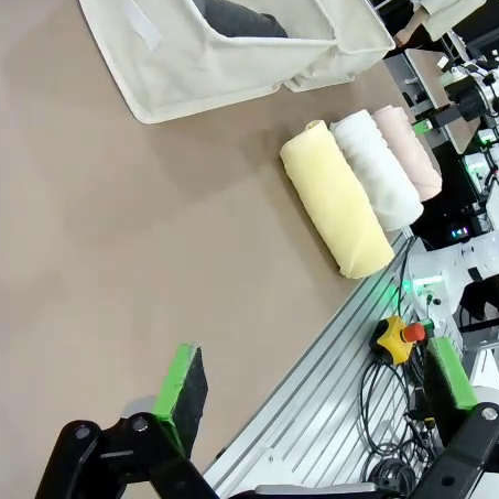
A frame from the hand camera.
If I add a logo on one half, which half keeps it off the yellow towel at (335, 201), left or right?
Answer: Left
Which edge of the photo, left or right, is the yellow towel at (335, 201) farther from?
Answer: Left
